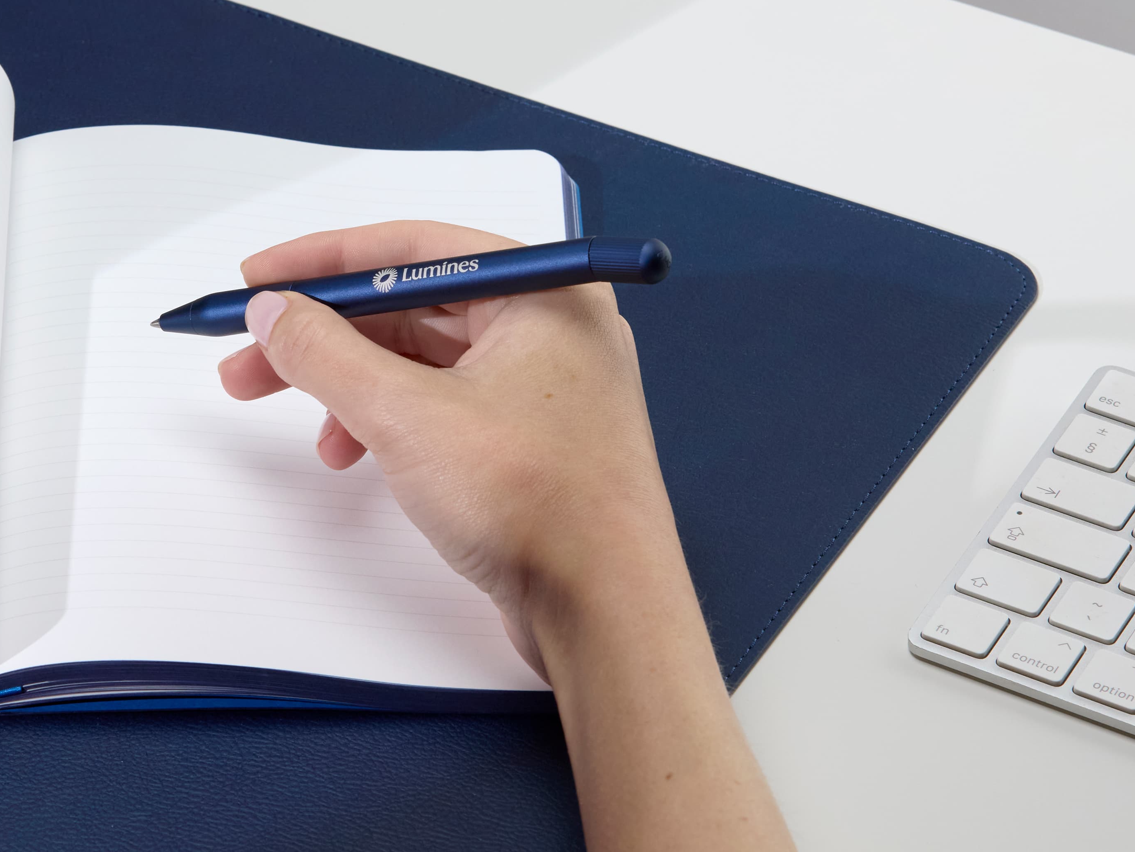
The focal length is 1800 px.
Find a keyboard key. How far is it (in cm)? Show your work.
Pixel: (1060, 542)
Edges: (998, 524), (1121, 560)
Size in pixels = sqrt((1121 - 998)**2 + (560 - 524)**2) = 128 px
Real size ~ 3.3 cm
Distance = focal length * real size / size in pixels = 1800 * 3.3 / 128 = 46.4 cm
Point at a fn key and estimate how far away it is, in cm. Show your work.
Pixel: (965, 626)
Edges: (924, 625), (1006, 627)
Size in pixels = sqrt((1006 - 924)**2 + (627 - 625)**2) = 82 px
Real size ~ 2.1 cm
Distance = focal length * real size / size in pixels = 1800 * 2.1 / 82 = 46.1 cm
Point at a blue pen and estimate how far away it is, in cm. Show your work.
Pixel: (439, 280)
Edges: (150, 325), (668, 253)
Size in pixels = sqrt((668 - 150)**2 + (325 - 253)**2) = 523 px
Real size ~ 13.1 cm
Distance = focal length * real size / size in pixels = 1800 * 13.1 / 523 = 45.1 cm
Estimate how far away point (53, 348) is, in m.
0.49
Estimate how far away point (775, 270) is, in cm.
55.1
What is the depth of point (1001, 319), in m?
0.54
